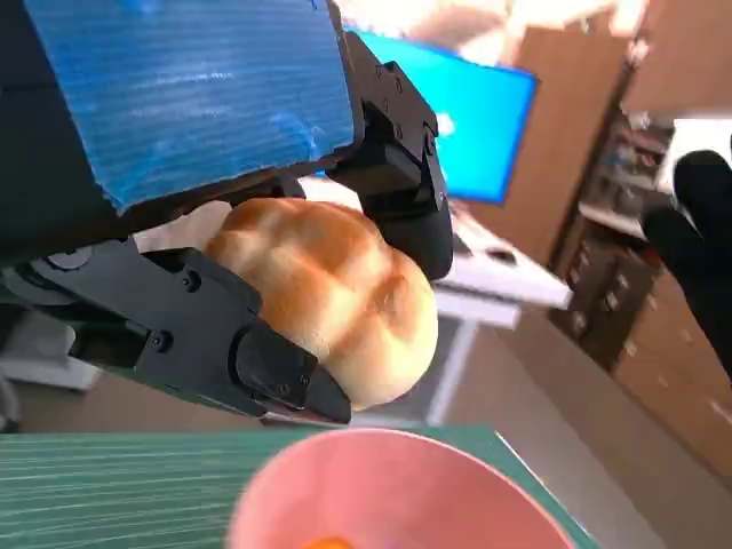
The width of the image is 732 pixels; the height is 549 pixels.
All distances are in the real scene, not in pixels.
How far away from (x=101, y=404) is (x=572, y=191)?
3.06 m

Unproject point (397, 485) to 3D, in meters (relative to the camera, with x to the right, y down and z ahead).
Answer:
(0.023, 0.143, 0.306)

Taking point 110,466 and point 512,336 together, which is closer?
point 110,466

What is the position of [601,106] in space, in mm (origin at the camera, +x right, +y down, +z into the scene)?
(1576, -1136, 2964)

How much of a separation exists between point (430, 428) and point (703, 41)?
2926 mm

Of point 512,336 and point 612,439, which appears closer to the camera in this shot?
point 612,439

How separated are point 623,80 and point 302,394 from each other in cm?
352.7

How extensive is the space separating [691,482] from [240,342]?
7.492ft

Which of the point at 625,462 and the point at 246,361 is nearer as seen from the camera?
the point at 246,361

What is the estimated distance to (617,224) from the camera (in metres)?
2.78

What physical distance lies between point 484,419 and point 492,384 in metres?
0.32

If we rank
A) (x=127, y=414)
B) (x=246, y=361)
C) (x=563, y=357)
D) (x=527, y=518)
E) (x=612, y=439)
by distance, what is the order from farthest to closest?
(x=563, y=357)
(x=612, y=439)
(x=127, y=414)
(x=527, y=518)
(x=246, y=361)

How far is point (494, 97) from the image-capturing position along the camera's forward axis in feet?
3.67

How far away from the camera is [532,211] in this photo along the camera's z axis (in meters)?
3.22

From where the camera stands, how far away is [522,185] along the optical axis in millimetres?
3170

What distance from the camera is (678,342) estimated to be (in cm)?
214.3

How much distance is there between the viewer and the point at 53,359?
139.2 cm

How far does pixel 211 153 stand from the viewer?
62 millimetres

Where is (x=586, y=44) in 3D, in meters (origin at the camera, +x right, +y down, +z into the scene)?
(1.452, -1.530, 2.911)

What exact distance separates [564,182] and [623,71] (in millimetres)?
774

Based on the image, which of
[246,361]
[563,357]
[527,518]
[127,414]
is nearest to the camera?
[246,361]

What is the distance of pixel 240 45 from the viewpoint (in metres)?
0.06

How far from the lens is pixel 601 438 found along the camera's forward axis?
1.92 meters
